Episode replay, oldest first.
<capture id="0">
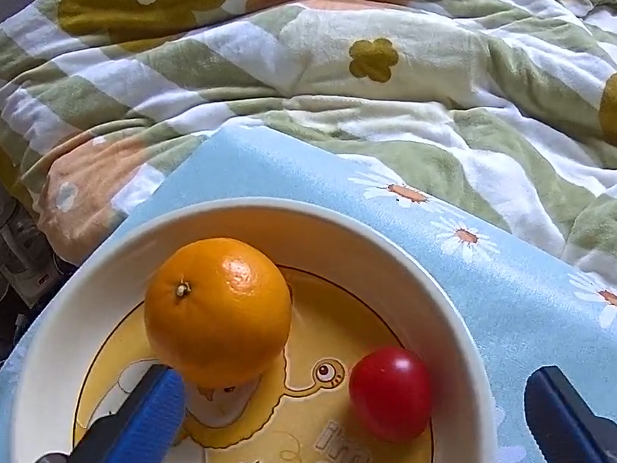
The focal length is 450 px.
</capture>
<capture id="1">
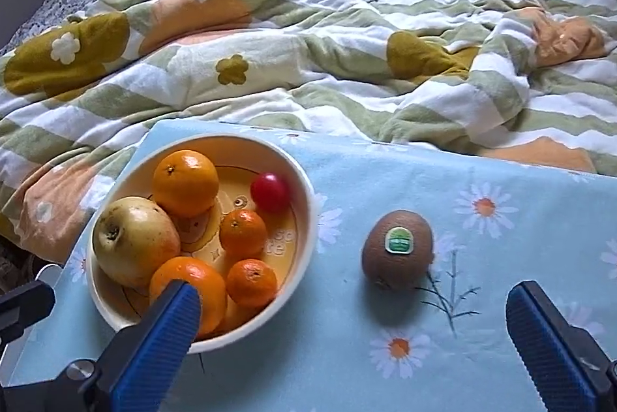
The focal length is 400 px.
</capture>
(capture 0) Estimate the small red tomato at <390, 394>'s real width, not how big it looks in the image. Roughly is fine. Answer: 3 centimeters
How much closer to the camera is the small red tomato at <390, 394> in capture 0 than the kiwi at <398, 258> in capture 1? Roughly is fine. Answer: 12 centimeters
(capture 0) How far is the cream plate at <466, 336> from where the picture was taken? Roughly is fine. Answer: 15 centimeters
